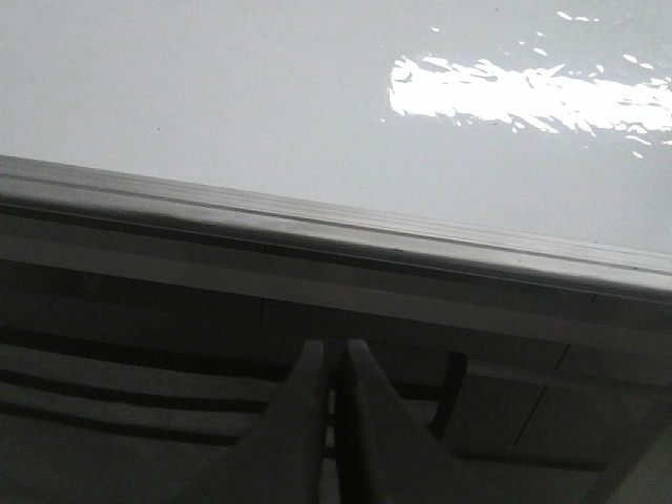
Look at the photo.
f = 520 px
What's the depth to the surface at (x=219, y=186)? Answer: 0.240 m.
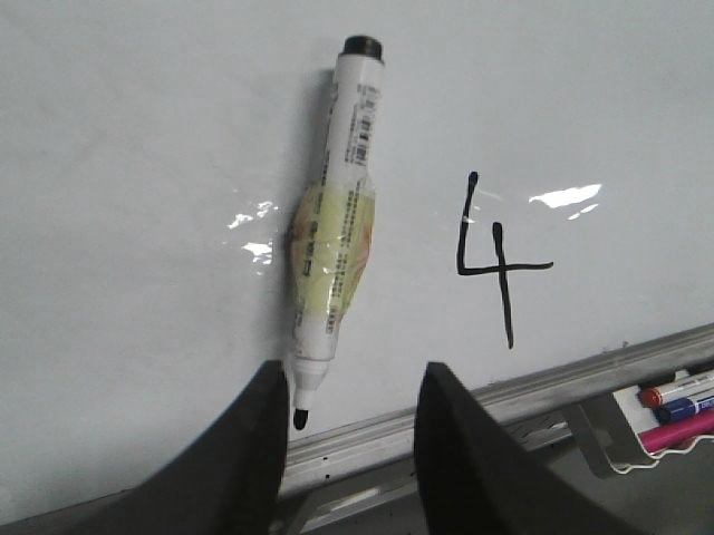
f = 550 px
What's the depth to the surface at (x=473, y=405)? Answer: 0.094 m.
